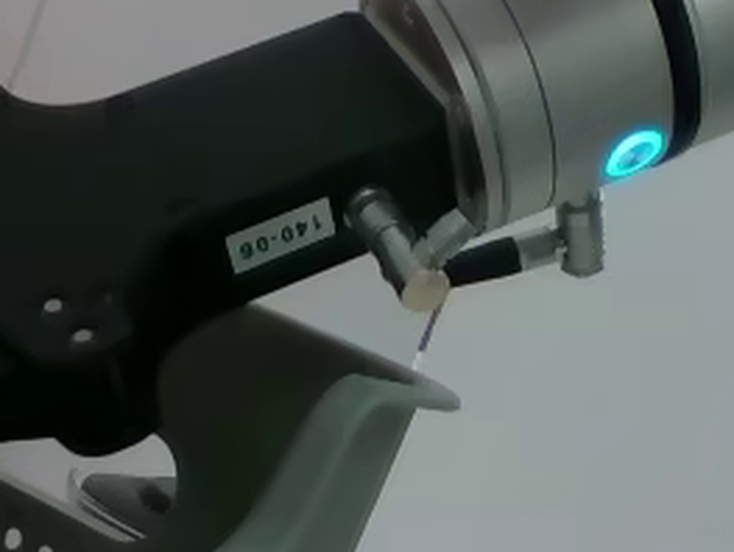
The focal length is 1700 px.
Could you estimate how far point x=350, y=425 is from the camera, in inches? A rough figure will do.
Answer: ~12 inches
From the viewpoint of this shot, is point x=57, y=154 under 10 inches away? True or false?
Answer: false
depth of point x=369, y=539
In inches, please. A rough figure will do.
Answer: ~36 inches
